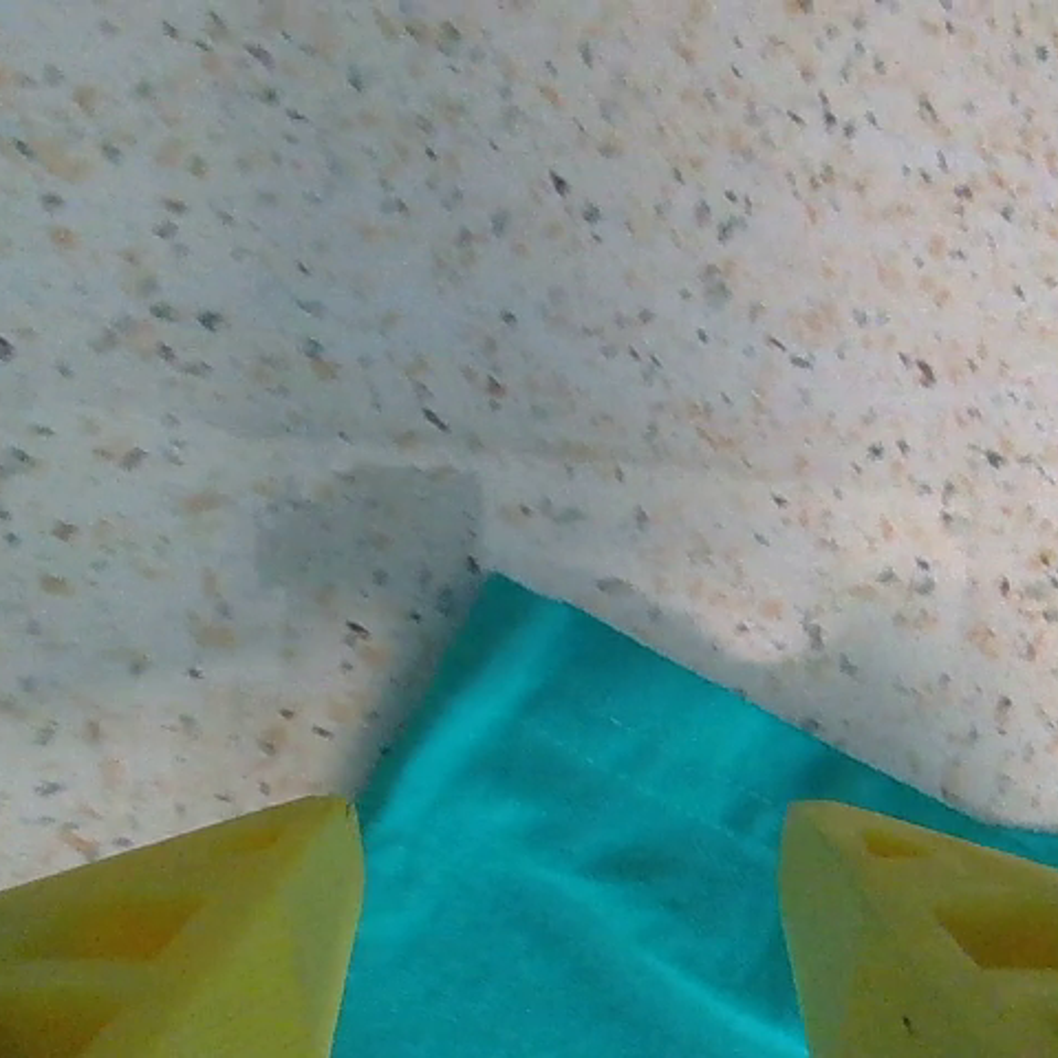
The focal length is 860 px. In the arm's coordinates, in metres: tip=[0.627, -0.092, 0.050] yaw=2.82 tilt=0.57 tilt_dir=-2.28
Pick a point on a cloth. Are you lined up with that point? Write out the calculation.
Cloth: pixel (574, 810)
Going straight down, the gripper lands at: (523, 783)
Offset right in the image ≈ 0.008 m
Offset up in the image ≈ -0.004 m
Image right, in the arm's axes = (cos(yaw), sin(yaw)) = (cos(2.82), sin(2.82)) = (-0.949, 0.316)
Image up, in the arm's axes = (-sin(yaw), cos(yaw)) = (-0.316, -0.949)
Move = offset right × image right + offset up × image up = 0.008 × (-0.949, 0.316) + (-0.004) × (-0.316, -0.949) = (-0.006, 0.006) m
New position = tip + move = (0.627, -0.092) + (-0.006, 0.006) = (0.621, -0.086) m
Distance to move = √((-0.006)² + 0.006²) = 0.008 m
Lined up (within 0.02 m)? 0.008 < 0.02, so yes
